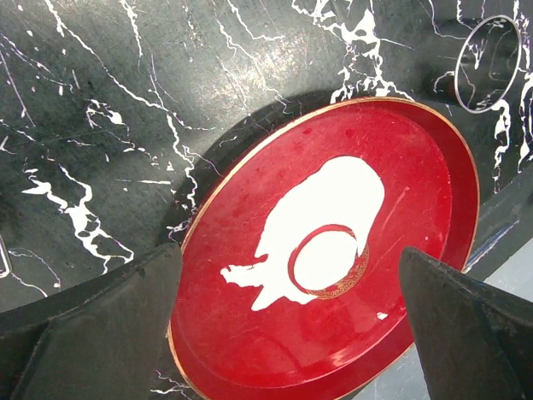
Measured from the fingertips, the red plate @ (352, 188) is 0.160 meters away.
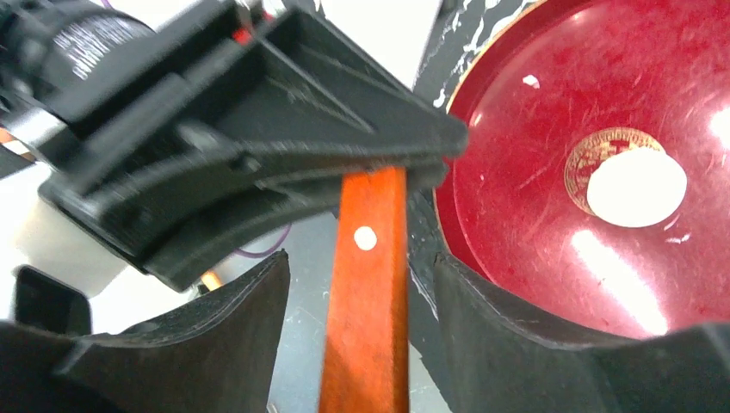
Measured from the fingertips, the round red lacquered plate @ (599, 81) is 0.273 meters away.
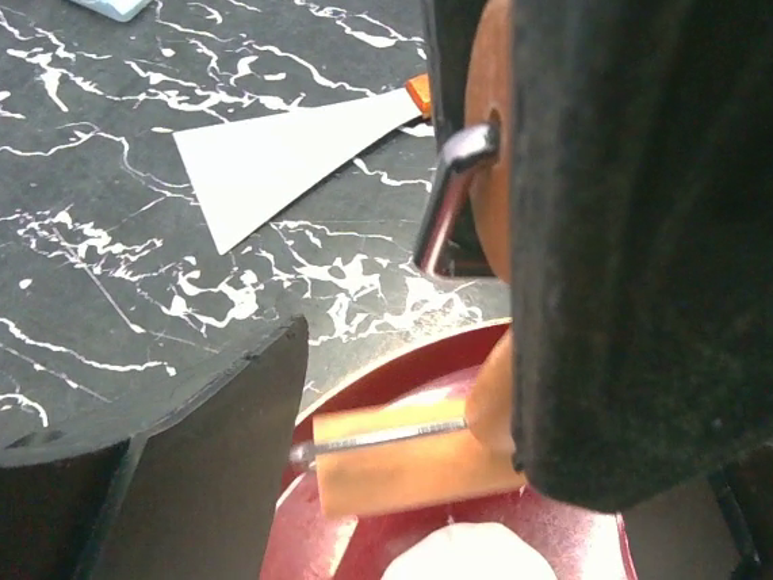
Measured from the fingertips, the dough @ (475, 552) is 0.117 meters away.
